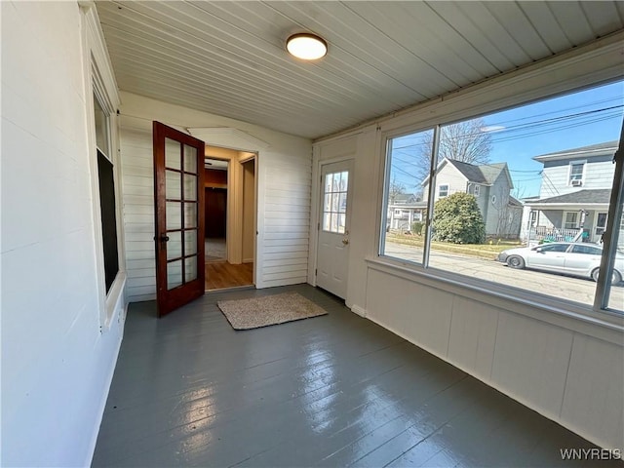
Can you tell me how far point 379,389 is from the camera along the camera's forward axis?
6.42ft

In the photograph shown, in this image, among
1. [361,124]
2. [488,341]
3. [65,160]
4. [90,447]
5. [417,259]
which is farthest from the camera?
[361,124]

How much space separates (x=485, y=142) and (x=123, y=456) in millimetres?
3213

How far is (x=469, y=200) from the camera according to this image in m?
2.31

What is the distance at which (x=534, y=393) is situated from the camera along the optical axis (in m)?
1.83

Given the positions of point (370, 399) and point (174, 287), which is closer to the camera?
point (370, 399)

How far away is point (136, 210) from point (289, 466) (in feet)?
10.1

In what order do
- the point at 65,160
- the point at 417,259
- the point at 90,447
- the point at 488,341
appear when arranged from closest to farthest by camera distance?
the point at 65,160, the point at 90,447, the point at 488,341, the point at 417,259

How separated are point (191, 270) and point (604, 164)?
3983 millimetres

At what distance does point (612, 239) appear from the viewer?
1552 mm

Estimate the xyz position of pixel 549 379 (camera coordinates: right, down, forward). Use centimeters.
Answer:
(160, 98, 176)

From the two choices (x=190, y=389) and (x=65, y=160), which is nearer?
(x=65, y=160)

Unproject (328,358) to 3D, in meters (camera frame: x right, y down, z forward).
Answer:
(0.14, 1.11, 2.34)

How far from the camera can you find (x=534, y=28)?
61.2 inches

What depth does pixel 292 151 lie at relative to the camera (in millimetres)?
4211

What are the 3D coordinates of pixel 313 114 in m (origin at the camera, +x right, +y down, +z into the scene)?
(0.02, -1.47, 3.21)

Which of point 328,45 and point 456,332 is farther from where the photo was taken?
point 456,332

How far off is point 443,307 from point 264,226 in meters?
2.69

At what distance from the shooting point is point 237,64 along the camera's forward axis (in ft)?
7.01

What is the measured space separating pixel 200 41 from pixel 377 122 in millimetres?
2012

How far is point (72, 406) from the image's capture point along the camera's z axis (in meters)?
1.09

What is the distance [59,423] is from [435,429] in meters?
1.89

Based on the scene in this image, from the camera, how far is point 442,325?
2416 mm
